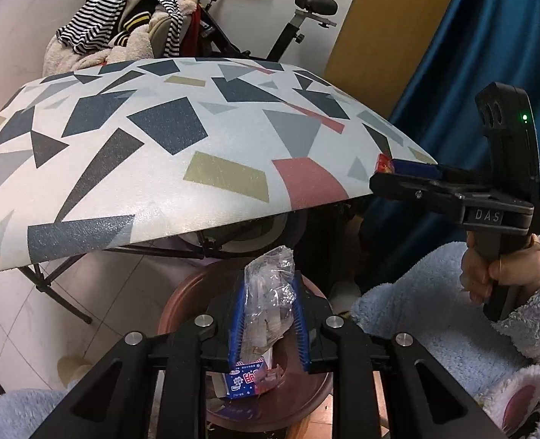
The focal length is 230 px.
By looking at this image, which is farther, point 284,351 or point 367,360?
point 284,351

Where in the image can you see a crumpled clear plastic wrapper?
[270, 299]

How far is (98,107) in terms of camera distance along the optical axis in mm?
268

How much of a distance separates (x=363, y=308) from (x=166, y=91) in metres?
0.568

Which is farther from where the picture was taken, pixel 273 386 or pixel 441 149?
pixel 441 149

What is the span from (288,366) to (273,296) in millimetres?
408

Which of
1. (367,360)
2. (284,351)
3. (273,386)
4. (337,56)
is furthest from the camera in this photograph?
(337,56)

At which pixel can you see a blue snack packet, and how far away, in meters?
(247,380), 0.375 meters

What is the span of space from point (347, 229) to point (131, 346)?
0.980 metres

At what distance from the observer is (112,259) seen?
1.990 ft

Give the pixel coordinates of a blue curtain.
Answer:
(478,40)

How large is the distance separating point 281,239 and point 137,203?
43.4cm

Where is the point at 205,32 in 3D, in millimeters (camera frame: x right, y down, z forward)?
(-335, -985, 902)

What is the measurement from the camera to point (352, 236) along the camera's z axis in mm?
950

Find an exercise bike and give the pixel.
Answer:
[307, 14]

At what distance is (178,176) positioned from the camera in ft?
0.711

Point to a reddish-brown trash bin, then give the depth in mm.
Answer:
(178,302), 288 mm

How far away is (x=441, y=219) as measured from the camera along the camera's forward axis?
45.4 centimetres

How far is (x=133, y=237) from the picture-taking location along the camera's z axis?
17.2cm

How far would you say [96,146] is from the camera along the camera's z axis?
214 millimetres

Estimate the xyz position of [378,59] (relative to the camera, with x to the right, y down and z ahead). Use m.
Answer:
(0.374, -0.545, 0.593)

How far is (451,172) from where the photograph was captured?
17.9 cm
